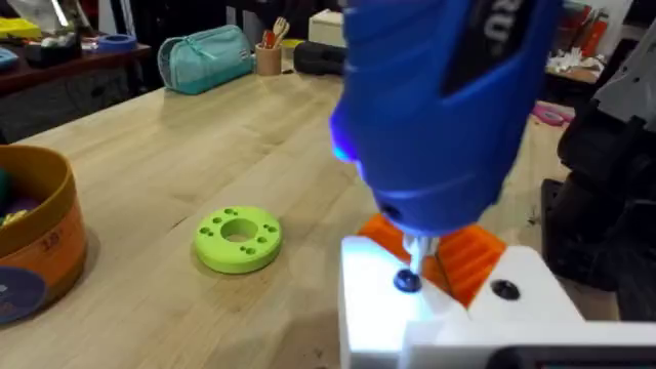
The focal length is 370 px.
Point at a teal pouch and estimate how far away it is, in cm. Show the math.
Pixel: (203, 59)
Endpoints: (199, 32), (211, 87)
Size in the image = √((211 − 199)² + (87 − 32)²) = 56 px
Physical size ≈ 10.9 cm
Depth = focal length × physical size ÷ size in the image = 370 × 10.9 ÷ 56 = 72.0 cm
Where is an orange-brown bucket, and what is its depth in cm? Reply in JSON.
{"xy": [44, 237], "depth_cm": 28.7}
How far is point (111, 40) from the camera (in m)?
1.332
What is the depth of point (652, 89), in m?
0.294
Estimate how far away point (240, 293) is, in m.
0.344
